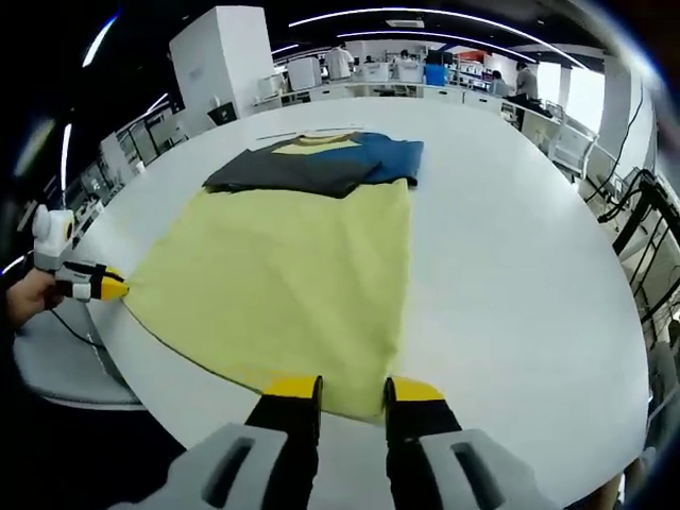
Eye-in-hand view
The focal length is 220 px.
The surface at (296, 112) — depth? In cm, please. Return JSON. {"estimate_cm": 69.7}
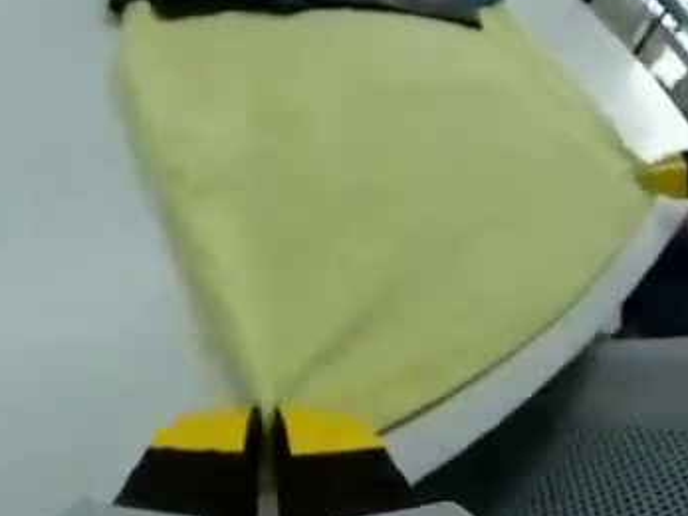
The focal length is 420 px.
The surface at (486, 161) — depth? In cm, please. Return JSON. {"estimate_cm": 21.4}
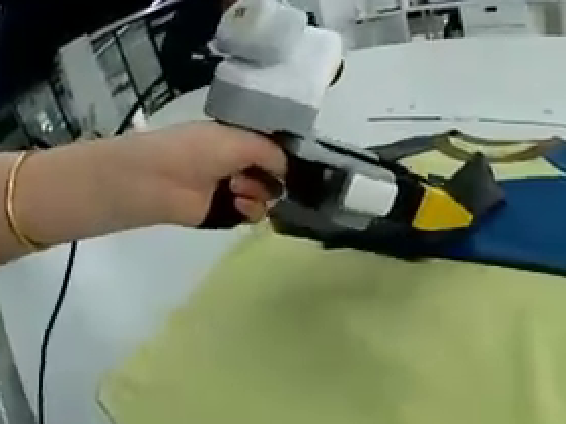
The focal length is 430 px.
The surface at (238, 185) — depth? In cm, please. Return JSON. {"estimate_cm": 25.4}
